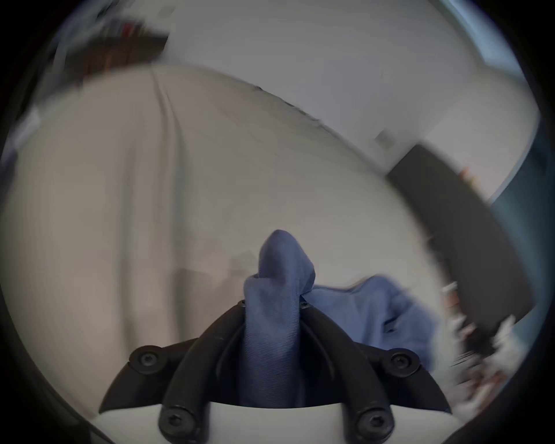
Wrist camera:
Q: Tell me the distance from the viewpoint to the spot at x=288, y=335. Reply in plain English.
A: The camera is 2.7 inches from the spot at x=288, y=335.
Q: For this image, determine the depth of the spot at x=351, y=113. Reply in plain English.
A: That's 38.6 inches.
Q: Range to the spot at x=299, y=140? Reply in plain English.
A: Roughly 20.7 inches.
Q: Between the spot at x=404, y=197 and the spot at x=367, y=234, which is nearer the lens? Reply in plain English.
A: That would be the spot at x=367, y=234.
